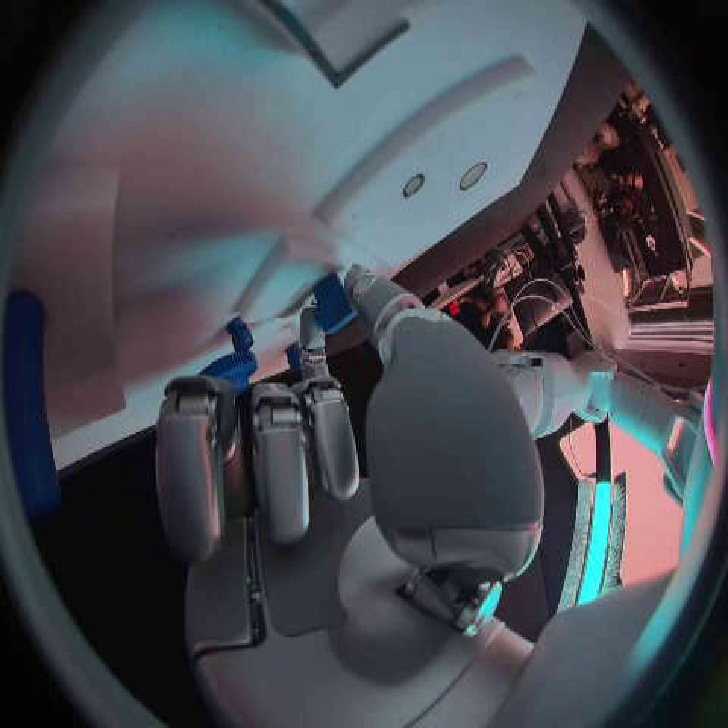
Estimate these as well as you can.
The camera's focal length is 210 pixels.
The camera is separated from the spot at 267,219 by 6.8 cm.
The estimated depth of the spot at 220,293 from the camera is 8.5 cm.
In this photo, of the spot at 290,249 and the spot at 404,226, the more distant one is the spot at 404,226.
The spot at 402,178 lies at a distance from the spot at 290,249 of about 5.9 cm.
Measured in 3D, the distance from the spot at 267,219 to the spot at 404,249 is 12.3 cm.
